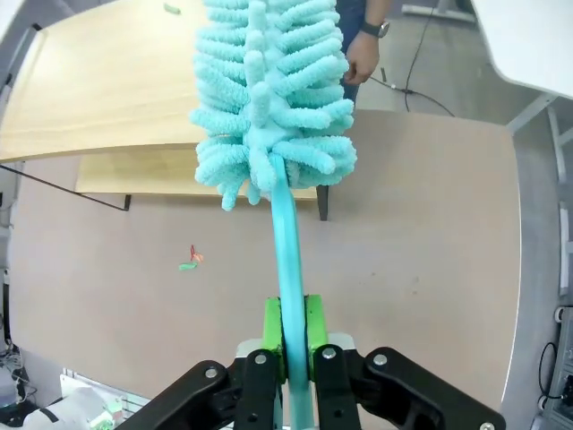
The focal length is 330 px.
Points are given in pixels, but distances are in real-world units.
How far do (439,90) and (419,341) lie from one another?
1.274 meters

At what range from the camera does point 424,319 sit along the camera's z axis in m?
0.466

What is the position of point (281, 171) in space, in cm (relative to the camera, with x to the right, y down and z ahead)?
(0.0, -1.9, 11.8)

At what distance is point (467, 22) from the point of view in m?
1.309

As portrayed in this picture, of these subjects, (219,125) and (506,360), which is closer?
(219,125)

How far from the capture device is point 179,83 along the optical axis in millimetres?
221

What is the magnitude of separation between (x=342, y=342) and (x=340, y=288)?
411mm

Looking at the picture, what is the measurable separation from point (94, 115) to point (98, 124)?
1.3 centimetres

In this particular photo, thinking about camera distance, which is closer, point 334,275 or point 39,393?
point 334,275

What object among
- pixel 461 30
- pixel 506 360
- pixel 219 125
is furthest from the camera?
pixel 461 30

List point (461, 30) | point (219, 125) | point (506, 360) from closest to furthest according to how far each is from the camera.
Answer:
point (219, 125) → point (506, 360) → point (461, 30)

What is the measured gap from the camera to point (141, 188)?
0.420 meters

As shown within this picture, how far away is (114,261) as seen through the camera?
571mm

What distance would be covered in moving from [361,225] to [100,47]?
441 millimetres

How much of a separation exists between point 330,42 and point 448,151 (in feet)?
1.494

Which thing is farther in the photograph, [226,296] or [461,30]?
[461,30]

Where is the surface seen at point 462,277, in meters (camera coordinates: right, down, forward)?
(0.286, 0.082, 0.457)

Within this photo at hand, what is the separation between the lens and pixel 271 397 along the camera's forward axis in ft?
0.280

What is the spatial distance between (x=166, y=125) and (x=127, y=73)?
0.078 metres

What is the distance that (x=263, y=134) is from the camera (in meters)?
0.116

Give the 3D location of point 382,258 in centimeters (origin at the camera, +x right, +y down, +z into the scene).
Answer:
(16.2, 5.3, 50.1)

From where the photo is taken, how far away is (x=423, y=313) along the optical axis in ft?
1.537

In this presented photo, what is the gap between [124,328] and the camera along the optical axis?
0.546 meters
